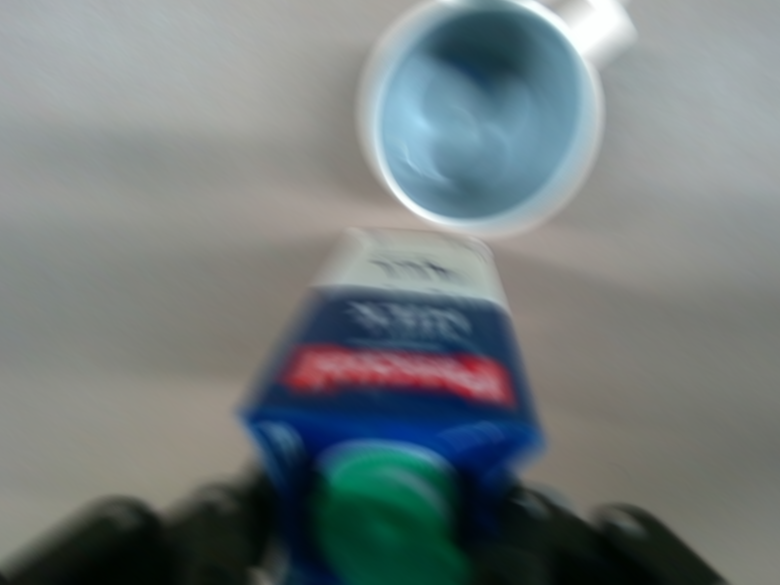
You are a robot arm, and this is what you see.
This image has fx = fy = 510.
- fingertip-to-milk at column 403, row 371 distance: 5.2 cm
